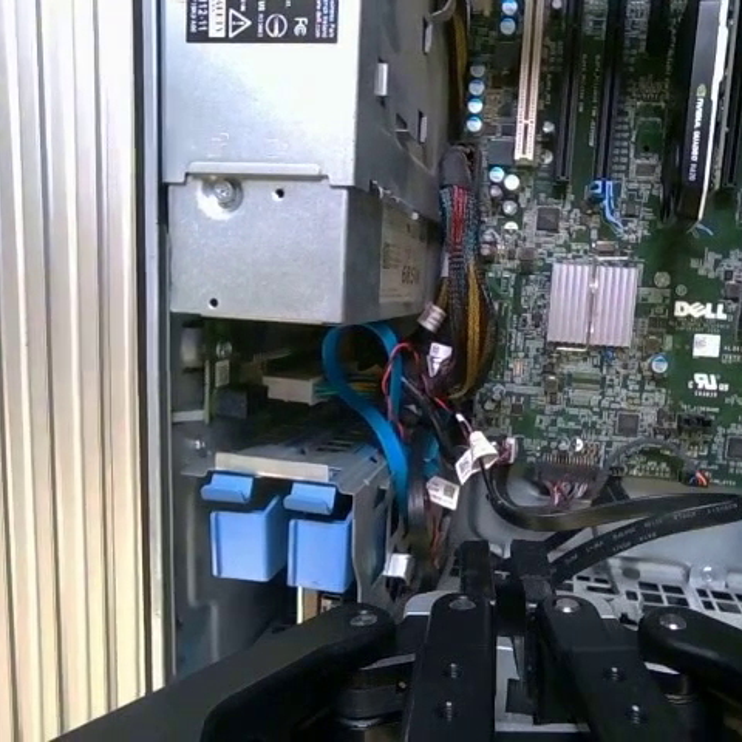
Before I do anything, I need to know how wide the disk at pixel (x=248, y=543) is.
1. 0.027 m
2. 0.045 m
1
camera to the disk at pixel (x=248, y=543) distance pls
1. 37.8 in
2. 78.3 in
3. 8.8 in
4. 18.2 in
3
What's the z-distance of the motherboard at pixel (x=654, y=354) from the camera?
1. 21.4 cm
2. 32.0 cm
2
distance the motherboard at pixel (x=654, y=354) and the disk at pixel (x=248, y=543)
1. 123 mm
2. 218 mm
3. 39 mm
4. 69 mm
2
